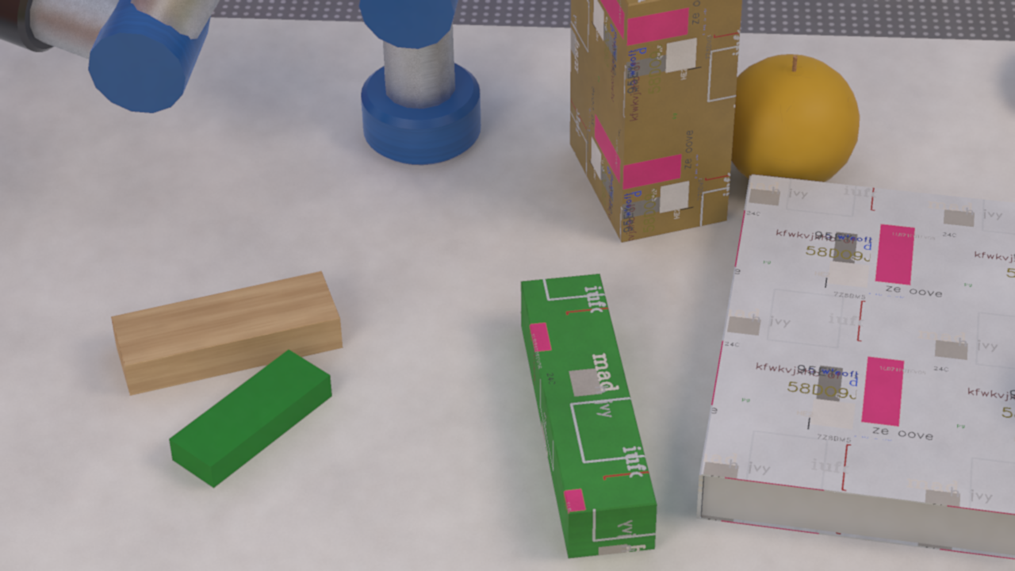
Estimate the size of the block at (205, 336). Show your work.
True size ≈ 12.2 cm
Endpoints: (119, 356), (335, 307)
Size in the image = √((335 − 119)² + (356 − 307)²) = 221 px
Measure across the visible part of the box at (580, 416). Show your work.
True size ≈ 4.9 cm
Endpoints: (540, 424), (632, 406)
Size in the image = √((632 − 540)² + (424 − 406)²) = 94 px
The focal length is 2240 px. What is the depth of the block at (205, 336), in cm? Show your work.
Distance = focal length × true size / size in the image = 2240 × 12.2 / 221 = 123.7 cm
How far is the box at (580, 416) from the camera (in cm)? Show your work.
Distance = focal length × true size / size in the image = 2240 × 4.9 / 94 = 116.8 cm
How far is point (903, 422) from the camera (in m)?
1.166
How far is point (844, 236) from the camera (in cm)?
127.7
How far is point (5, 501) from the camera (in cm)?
117.8
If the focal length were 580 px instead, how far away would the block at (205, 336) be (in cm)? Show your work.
Distance = focal length × true size / size in the image = 580 × 12.2 / 221 = 32.0 cm
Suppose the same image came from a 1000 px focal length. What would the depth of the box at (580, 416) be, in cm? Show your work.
Distance = focal length × true size / size in the image = 1000 × 4.9 / 94 = 52.1 cm
